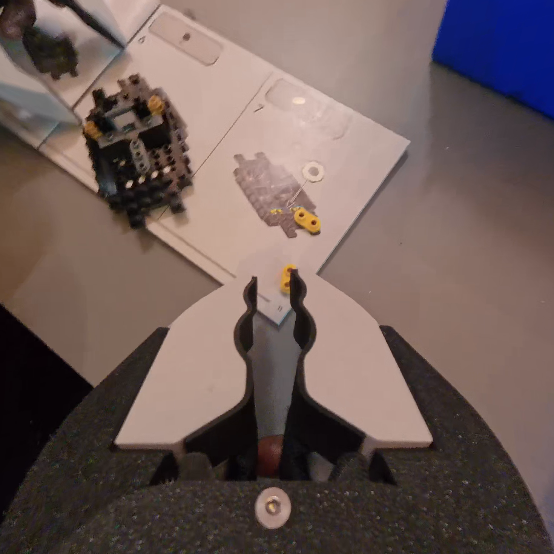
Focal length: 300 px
How far does the spot at x=550, y=30 lie from the point of view of this shot?
1. 8 centimetres 2. 14 centimetres
Answer:
2
Depth estimate for the spot at x=298, y=34, please.
1. 20 centimetres 2. 12 centimetres 3. 34 centimetres
Answer:
1
distance from camera to the spot at x=132, y=372?
1. 14 centimetres 2. 2 centimetres 3. 8 centimetres 4. 4 centimetres
Answer:
3
Compute the depth of the spot at x=450, y=152 in camera coordinates.
1. 86 centimetres 2. 39 centimetres 3. 18 centimetres
Answer:
3
How far from the spot at x=272, y=218 is the spot at x=298, y=34?
1. 6 centimetres 2. 25 centimetres 3. 12 centimetres
Answer:
3
